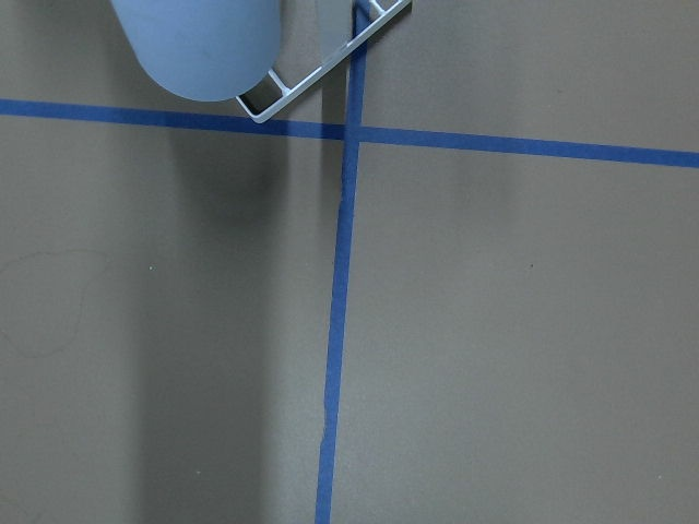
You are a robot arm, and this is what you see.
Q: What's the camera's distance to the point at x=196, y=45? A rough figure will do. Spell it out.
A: Two hundred thirteen millimetres.
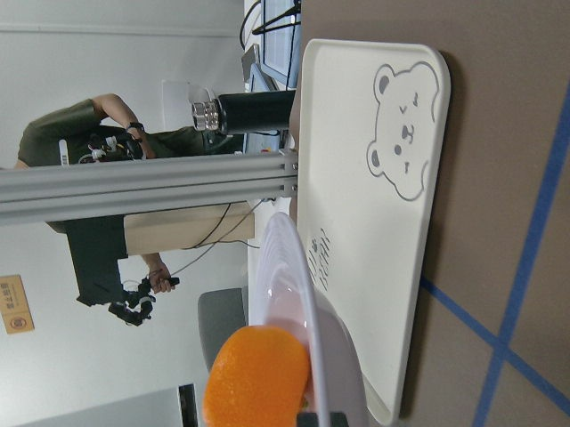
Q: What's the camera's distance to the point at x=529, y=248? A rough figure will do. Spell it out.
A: Two hundred fifty-eight millimetres.
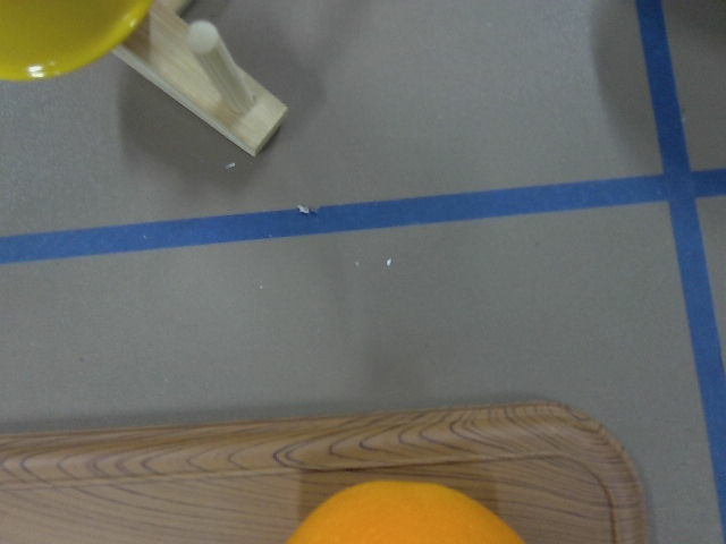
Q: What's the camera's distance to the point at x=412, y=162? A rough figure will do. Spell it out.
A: One hundred ninety-one millimetres.
